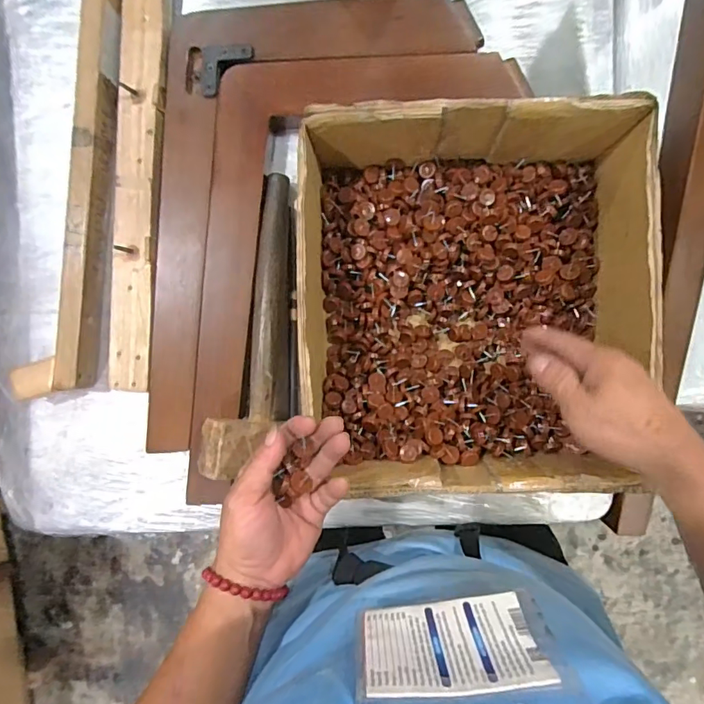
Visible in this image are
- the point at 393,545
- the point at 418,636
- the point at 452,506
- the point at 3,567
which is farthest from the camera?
the point at 3,567

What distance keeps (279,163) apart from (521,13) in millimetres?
292

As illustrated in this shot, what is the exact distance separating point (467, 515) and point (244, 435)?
0.251 meters

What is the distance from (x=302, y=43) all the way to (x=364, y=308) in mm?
277

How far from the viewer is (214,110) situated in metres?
0.492

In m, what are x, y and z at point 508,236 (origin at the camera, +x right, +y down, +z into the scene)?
(0.151, -0.111, 0.462)

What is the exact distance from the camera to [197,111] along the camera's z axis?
0.494m

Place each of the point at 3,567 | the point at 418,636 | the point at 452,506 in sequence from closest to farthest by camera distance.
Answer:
the point at 418,636 < the point at 452,506 < the point at 3,567

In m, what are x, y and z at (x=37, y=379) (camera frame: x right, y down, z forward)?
(-0.323, 0.028, 0.492)

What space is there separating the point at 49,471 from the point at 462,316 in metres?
0.487

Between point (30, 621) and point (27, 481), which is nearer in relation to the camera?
point (27, 481)

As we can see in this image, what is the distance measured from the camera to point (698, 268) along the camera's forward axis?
41.0cm

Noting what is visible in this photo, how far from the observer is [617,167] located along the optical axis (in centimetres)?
43.5

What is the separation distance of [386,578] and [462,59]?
48.2 cm

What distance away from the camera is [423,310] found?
1.623 feet

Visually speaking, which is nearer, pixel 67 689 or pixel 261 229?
pixel 261 229

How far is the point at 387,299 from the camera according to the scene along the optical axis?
1.596 feet

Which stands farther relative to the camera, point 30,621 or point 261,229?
point 30,621

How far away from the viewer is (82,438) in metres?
0.534

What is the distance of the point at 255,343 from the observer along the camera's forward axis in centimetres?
48.7

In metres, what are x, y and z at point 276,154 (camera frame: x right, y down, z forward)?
(-0.081, -0.212, 0.518)

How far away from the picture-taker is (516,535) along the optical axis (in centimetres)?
57.6

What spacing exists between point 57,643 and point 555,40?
162.0 centimetres
